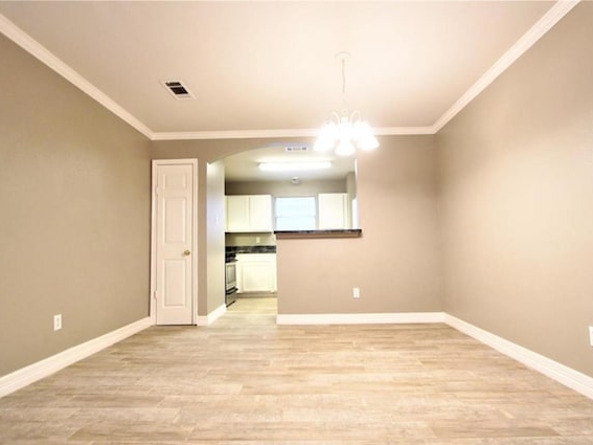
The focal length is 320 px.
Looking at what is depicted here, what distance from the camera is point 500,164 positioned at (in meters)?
2.64

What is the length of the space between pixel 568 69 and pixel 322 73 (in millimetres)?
1663

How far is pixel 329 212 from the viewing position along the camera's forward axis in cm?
672

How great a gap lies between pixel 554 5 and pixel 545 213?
4.26ft

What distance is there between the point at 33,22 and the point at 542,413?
3825 mm

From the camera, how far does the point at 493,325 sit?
9.22 feet

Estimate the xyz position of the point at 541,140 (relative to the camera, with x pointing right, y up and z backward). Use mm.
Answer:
(1699, 567, -2187)

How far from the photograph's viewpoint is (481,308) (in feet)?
9.83

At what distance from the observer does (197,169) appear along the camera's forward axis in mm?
4014

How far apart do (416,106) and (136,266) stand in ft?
11.7

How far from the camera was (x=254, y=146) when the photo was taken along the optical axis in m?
4.04

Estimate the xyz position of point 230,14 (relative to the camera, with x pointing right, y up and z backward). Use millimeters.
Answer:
(-417, 1317, -2009)

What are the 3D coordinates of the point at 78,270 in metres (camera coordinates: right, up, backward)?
(-1.85, -0.41, -2.71)

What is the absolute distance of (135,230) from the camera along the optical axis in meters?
3.62

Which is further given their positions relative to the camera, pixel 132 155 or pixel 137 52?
pixel 132 155

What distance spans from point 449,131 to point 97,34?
3396mm

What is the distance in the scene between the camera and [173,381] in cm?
221

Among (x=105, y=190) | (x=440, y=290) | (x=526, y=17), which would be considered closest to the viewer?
(x=526, y=17)

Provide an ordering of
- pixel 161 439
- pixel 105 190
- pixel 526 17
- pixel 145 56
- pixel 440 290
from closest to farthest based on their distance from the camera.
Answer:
pixel 161 439, pixel 526 17, pixel 145 56, pixel 105 190, pixel 440 290

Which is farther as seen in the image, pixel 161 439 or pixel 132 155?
pixel 132 155

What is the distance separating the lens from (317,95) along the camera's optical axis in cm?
306

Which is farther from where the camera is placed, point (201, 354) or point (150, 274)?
point (150, 274)

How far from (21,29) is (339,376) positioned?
318 cm
